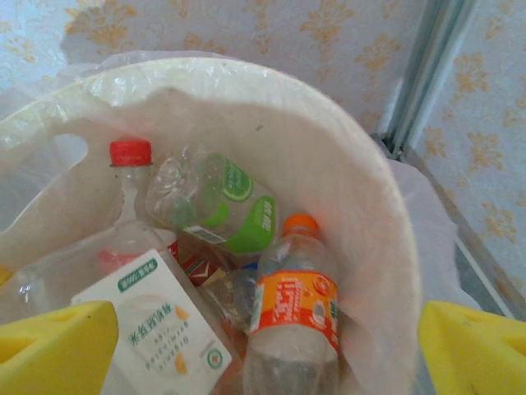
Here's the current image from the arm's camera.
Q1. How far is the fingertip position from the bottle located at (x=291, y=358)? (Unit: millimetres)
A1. 105 millimetres

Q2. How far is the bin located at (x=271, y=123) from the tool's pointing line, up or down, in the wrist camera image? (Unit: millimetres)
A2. 19 millimetres up

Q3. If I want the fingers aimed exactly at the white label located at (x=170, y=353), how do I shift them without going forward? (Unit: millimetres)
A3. 50 millimetres to the left, then 74 millimetres down

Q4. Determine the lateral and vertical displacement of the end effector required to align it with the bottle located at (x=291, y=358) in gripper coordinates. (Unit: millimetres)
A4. 14 millimetres to the right, then 89 millimetres down

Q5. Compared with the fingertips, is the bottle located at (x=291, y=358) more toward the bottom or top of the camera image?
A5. bottom

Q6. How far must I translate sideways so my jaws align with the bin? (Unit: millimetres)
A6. 3 millimetres to the right

